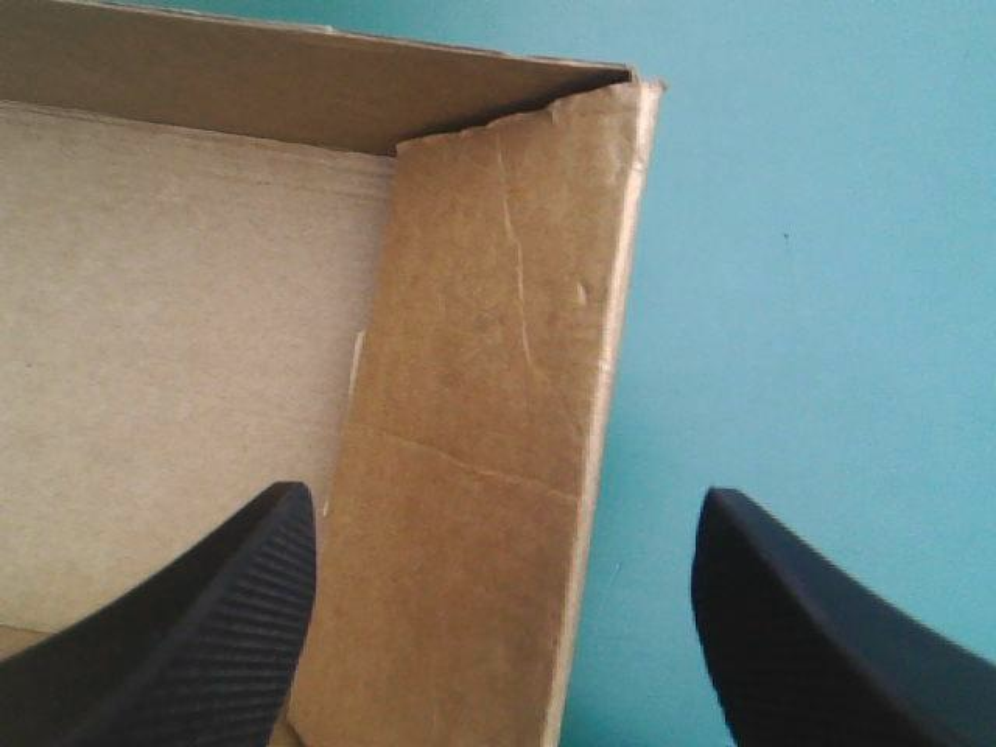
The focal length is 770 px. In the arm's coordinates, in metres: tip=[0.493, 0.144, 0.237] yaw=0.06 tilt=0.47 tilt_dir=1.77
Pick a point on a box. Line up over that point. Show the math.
Box: at (316, 256)
Going straight down, the gripper lands at: (525, 475)
Gap right in the picture ≈ -0.071 m
Gap up in the picture ≈ 0.071 m
Picture right, in the arm's axes = (cos(yaw), sin(yaw)) = (cos(0.06), sin(0.06)) = (0.998, 0.060)
Picture up, in the arm's axes = (-sin(yaw), cos(yaw)) = (-0.060, 0.998)
Move = gap right × picture right + gap up × picture up = -0.071 × (0.998, 0.060) + 0.071 × (-0.060, 0.998) = (-0.075, 0.067) m
New position = tip + move = (0.493, 0.144) + (-0.075, 0.067) = (0.418, 0.211) m
Distance to move = √((-0.075)² + 0.067²) = 0.101 m
Lined up before moving (within 0.02 m)? 0.101 ≥ 0.02, so no
